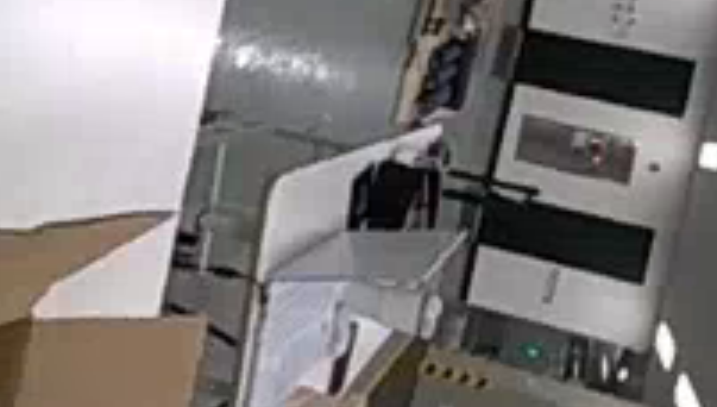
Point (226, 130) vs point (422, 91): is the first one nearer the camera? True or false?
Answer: True
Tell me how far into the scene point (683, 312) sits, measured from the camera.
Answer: 28.5 feet
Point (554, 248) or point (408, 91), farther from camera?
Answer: Point (554, 248)
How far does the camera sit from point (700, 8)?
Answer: 31.6 feet
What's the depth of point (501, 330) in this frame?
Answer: 35.7 feet
